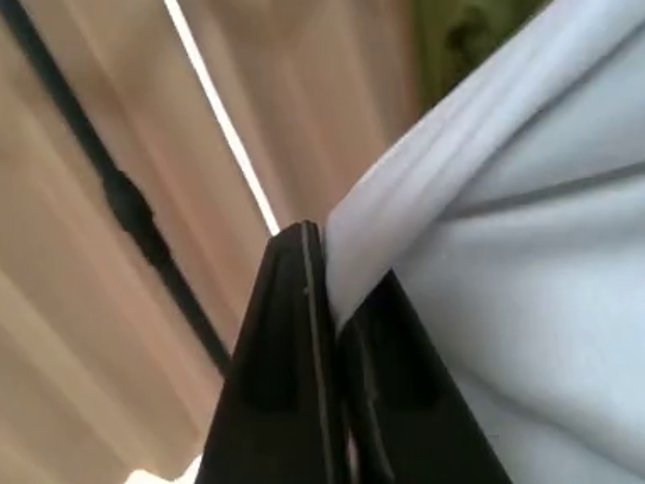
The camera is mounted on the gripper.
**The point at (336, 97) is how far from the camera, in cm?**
73

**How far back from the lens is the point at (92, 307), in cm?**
82

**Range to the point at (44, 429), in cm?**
95

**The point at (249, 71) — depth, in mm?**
685

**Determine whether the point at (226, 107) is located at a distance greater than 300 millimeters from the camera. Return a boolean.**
true

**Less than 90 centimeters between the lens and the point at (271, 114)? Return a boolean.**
true

